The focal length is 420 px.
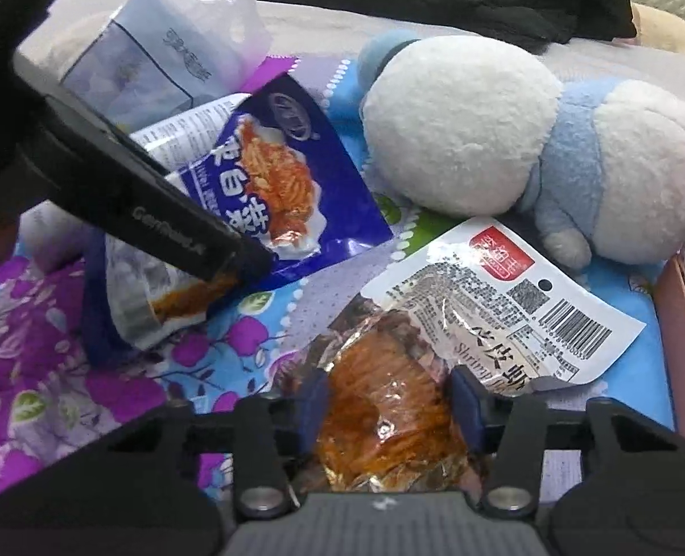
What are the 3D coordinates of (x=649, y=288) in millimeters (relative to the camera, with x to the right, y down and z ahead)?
(177, 6, 198)

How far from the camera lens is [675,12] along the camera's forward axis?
1.020m

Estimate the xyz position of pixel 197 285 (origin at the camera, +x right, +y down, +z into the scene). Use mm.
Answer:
(-69, 3, 192)

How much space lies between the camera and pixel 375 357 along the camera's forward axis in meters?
0.144

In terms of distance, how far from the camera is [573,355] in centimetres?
17.4

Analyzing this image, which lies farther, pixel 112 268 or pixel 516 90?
pixel 516 90

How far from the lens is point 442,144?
0.212 m

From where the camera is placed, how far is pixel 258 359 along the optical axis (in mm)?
190

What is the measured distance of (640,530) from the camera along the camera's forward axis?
0.039m

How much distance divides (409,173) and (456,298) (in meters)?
0.077

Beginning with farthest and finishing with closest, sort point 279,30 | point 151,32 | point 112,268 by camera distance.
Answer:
point 279,30
point 151,32
point 112,268

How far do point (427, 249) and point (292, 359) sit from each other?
92 mm

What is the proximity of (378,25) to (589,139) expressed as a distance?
363 millimetres

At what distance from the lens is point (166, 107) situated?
0.265 m

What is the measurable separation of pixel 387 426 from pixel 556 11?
697 millimetres

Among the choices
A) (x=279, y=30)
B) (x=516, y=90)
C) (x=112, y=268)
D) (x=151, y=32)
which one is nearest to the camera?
(x=112, y=268)

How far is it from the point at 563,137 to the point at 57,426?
10.95 inches

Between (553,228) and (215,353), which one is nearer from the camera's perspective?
(215,353)

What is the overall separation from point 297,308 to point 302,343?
0.021 metres

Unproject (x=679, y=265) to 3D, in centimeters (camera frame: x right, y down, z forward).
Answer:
(18.0, -0.7, 17.5)

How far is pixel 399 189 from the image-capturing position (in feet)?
0.815

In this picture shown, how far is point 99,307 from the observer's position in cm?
18.0

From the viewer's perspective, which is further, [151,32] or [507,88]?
[151,32]
